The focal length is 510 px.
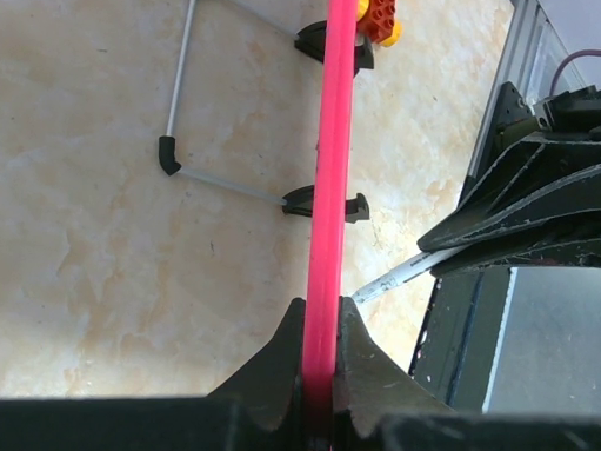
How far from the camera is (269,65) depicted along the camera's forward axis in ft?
1.377

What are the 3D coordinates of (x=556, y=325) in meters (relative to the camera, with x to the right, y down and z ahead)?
(0.342, 0.133, 0.656)

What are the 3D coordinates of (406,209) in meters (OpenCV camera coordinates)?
(0.106, -0.016, 0.504)

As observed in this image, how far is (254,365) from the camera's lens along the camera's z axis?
9.3cm

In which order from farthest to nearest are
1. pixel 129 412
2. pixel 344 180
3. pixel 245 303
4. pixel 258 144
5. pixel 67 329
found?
pixel 258 144 > pixel 245 303 > pixel 67 329 > pixel 344 180 > pixel 129 412

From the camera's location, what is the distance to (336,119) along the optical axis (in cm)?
10.4

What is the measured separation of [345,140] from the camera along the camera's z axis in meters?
0.104

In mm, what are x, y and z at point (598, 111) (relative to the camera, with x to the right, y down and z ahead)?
(136, -52, 228)

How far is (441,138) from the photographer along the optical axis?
1.843ft

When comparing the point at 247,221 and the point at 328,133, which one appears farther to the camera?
the point at 247,221

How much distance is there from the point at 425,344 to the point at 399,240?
10.4 centimetres

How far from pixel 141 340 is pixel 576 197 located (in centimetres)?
25.5

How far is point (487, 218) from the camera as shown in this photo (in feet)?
0.816

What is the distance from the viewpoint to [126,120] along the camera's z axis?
0.335m

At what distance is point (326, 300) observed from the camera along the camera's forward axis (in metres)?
0.097

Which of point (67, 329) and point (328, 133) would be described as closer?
point (328, 133)

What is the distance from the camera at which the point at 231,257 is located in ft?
1.205

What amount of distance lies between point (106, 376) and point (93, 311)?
0.128ft

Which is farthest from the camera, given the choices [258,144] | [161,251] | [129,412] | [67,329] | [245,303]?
[258,144]

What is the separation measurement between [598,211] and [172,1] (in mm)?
310

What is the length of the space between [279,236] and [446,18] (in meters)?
0.381

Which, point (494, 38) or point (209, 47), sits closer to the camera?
point (209, 47)

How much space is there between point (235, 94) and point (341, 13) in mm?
294
